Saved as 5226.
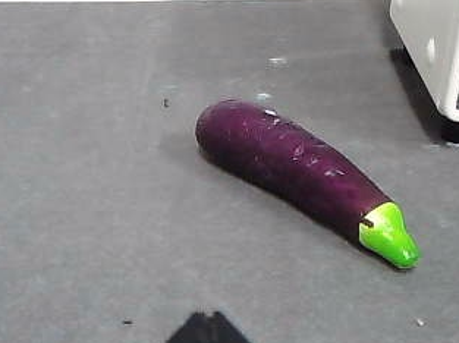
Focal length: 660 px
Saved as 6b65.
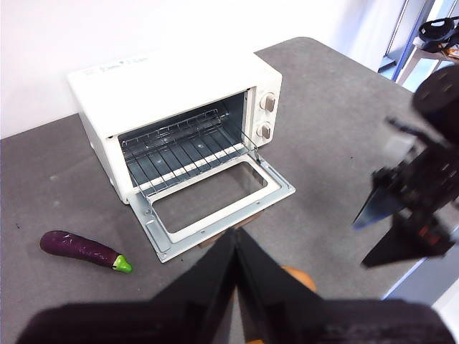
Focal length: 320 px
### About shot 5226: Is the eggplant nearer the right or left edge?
right

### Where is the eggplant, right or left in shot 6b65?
left

